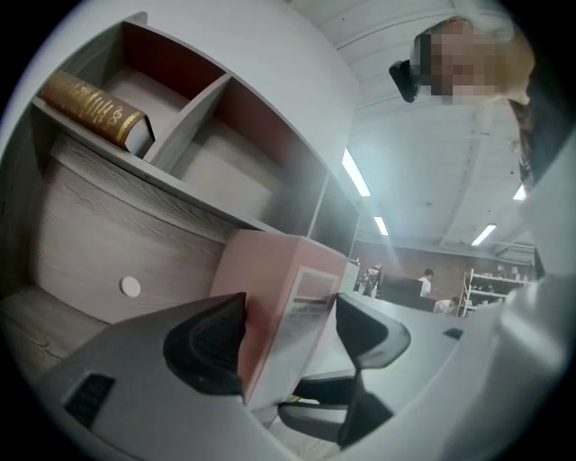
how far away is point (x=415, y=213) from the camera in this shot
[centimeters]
250.7 centimeters

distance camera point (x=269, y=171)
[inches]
14.4 inches

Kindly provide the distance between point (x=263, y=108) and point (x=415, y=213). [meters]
3.778 meters

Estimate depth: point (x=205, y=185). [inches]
10.5 inches

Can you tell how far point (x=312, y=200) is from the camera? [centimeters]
33.0 centimeters

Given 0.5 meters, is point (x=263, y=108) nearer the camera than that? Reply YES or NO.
YES

